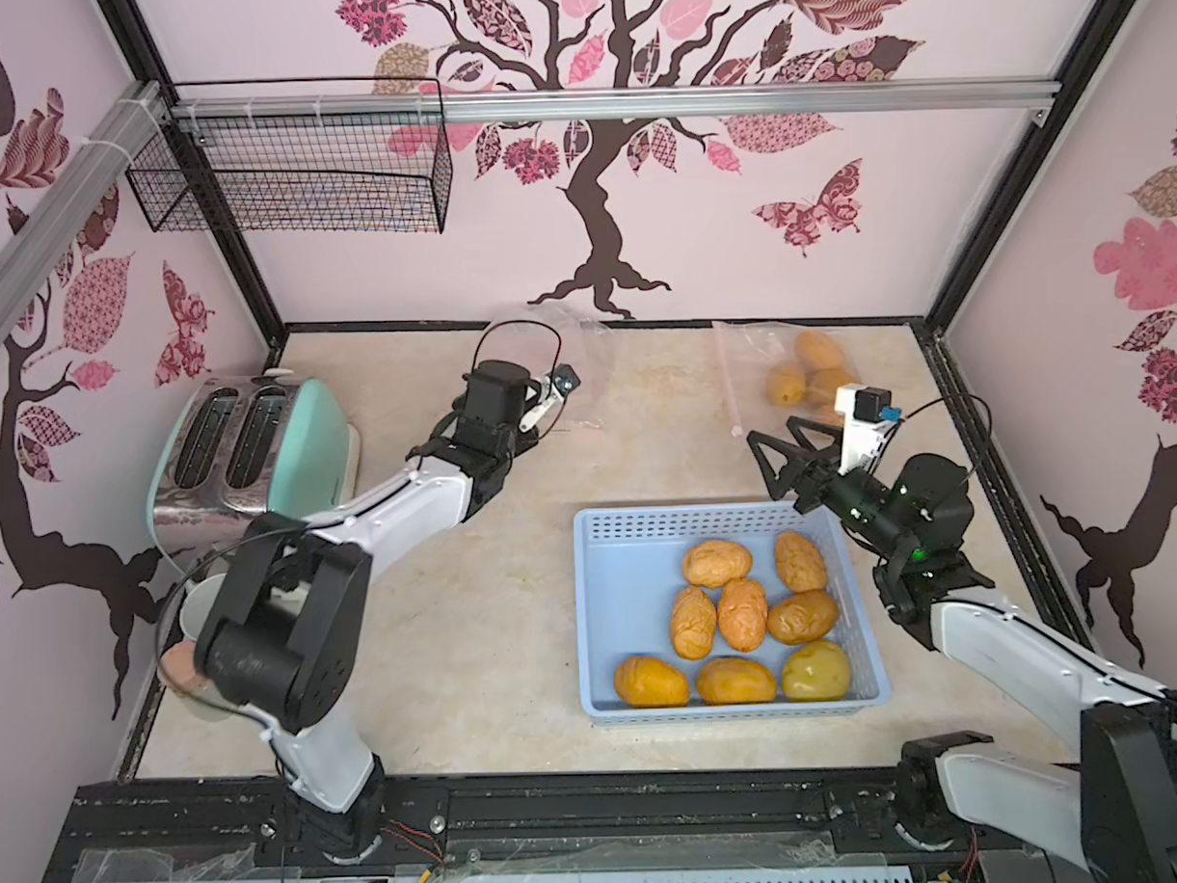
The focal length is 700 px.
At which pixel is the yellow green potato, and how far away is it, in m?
(819, 666), 0.822 m
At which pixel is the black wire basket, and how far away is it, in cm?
(371, 173), 80.3 cm
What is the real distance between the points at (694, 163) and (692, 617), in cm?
65.0
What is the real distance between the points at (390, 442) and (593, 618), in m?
0.415
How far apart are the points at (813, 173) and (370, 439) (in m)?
0.793
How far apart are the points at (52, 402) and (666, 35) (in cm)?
83.6
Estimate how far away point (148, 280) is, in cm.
86.6
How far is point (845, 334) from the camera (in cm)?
121.8
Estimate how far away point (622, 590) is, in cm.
93.3
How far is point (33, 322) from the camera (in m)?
0.725
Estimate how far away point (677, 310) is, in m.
1.260
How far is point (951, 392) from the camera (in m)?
1.185
